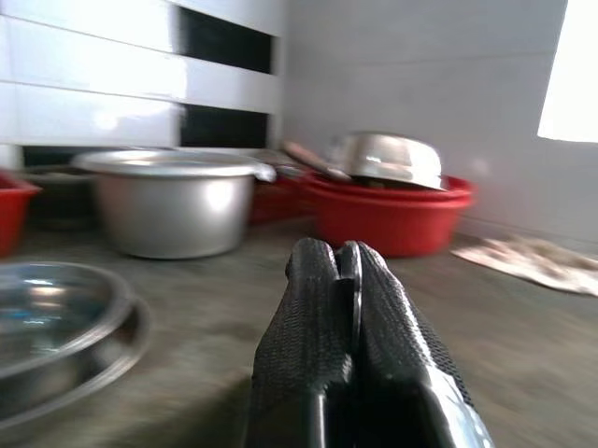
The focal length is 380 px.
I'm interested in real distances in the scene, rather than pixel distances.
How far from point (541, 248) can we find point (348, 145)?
1.191 feet

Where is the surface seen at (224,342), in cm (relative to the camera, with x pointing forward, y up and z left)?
(31.3, -10.2, 6.2)

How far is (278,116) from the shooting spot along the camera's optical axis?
38.88 inches

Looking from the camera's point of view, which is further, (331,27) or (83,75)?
(331,27)

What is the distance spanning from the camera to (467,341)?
34.5 cm

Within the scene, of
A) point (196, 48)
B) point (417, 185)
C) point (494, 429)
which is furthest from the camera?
point (196, 48)

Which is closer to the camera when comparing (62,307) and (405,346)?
(405,346)

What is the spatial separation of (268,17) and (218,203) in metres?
0.635

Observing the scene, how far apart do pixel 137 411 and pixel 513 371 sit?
0.929ft

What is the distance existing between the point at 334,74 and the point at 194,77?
31.3cm

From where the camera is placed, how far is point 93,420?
0.221 m

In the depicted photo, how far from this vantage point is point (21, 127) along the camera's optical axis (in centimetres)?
61.6

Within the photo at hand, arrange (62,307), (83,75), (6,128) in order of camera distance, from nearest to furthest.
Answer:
(62,307) → (6,128) → (83,75)

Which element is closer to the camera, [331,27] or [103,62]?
[103,62]

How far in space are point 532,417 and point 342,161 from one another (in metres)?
0.405

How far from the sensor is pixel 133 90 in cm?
72.8

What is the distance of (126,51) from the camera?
2.317ft

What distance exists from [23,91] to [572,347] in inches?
31.99

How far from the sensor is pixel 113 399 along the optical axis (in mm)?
239

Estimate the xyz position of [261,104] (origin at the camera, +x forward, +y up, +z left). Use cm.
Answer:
(94.1, 28.8, 9.5)

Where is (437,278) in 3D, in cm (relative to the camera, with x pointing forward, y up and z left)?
(49.8, -7.8, -18.3)

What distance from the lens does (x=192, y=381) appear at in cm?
26.4

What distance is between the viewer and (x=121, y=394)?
0.800ft
